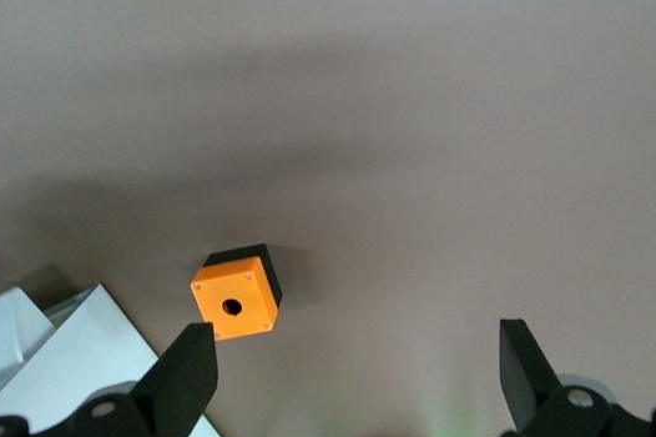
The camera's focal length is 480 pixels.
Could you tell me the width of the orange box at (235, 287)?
Approx. 3.6 inches
